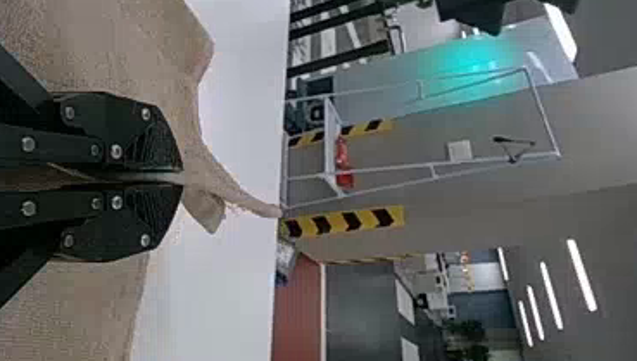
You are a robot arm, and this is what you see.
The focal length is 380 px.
Depth estimate for pixel column 504, row 266, please. Tell me briefly.
Answer:
It's roughly 11.96 m from the lens.
Estimate the distance from the camera to pixel column 299, row 145. Tell me briefly.
Answer:
2.62 m from the camera.
From this vantage point, how far off is pixel column 617, row 9? Tell me briefly.
Answer:
Roughly 4.17 m.
how far away is pixel column 358, row 199 from pixel column 299, row 145
Tell me briefly.
Answer:
~0.62 m
distance from camera to pixel column 294, row 258? Tell me briefly.
Answer:
It's about 2.24 m away.
Does pixel column 358, row 199 sit beyond the 1 m mark from the camera? Reply YES or NO.
Answer:
YES
What depth would a depth sensor at the camera report for pixel column 580, row 104? Tell me briefly.
Answer:
2.06 m or so.
